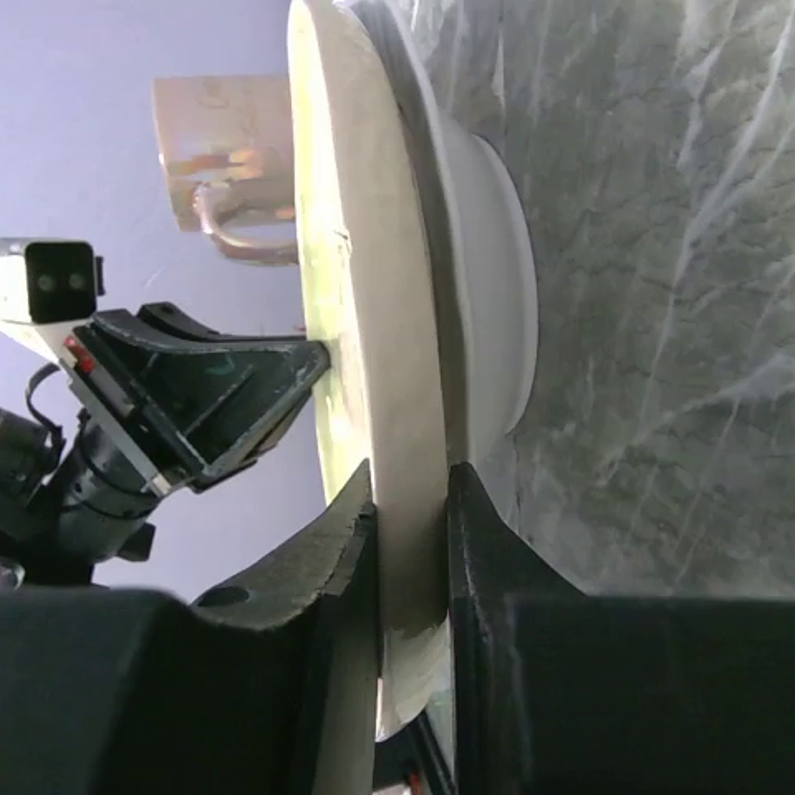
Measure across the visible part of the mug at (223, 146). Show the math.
Actual span ≈ 10.3 cm
Edges: (220, 77), (228, 257)
Span in pixels = √((228 − 220)² + (257 − 77)²) = 180 px
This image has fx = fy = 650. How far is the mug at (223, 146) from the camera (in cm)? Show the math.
Distance from the camera = focal length × actual span ÷ span in pixels = 650 × 10.3 ÷ 180 = 37.2 cm
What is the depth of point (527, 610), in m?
0.034
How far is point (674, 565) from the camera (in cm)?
15.4
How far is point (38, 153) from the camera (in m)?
0.620
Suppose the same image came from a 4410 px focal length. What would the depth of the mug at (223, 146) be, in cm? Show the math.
Distance from the camera = focal length × actual span ÷ span in pixels = 4410 × 10.3 ÷ 180 = 252.3 cm
